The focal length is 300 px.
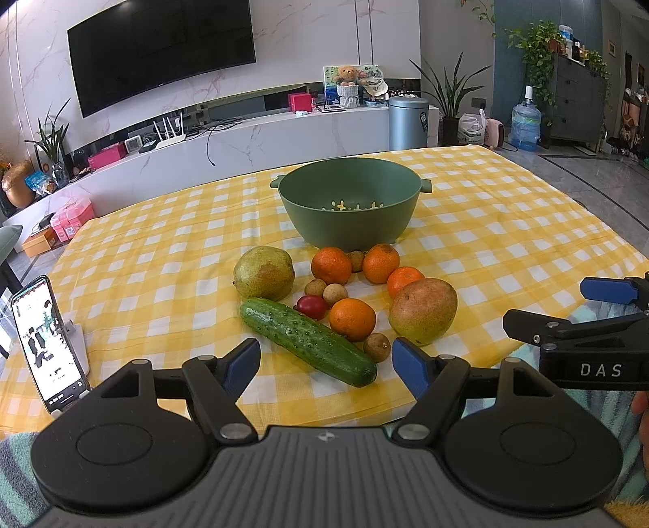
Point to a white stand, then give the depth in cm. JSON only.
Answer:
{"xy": [79, 349], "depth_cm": 28.5}

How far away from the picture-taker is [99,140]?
1.523m

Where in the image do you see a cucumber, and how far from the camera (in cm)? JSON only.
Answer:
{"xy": [306, 340], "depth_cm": 25.9}

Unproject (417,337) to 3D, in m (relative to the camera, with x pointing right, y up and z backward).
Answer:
(0.082, -0.059, -0.257)

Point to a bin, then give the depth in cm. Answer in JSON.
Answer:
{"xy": [407, 121], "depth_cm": 158.0}

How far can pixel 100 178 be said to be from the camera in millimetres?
1455

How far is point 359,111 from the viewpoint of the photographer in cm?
168.6

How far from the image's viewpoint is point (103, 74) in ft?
3.895

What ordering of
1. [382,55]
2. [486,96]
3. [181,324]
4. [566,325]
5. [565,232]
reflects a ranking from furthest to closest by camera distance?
[486,96], [382,55], [565,232], [181,324], [566,325]

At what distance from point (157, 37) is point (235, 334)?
1928 mm

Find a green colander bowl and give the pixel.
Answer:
(350, 211)

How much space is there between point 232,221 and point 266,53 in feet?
5.448

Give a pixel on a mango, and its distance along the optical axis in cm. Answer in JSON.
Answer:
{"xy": [423, 309], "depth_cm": 24.8}

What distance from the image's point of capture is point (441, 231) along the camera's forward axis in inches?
16.83

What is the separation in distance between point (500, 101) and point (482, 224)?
2.536m

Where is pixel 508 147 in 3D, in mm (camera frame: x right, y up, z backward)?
(1532, 1044, -2053)

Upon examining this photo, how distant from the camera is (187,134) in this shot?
1620 mm

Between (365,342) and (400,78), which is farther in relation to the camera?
(400,78)

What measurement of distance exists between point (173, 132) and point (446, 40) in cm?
209.5

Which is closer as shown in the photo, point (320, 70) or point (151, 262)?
point (151, 262)

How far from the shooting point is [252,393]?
246 mm

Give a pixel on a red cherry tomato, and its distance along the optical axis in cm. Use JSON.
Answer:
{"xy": [311, 306], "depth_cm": 30.9}

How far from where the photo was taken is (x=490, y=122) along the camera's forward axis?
1890mm
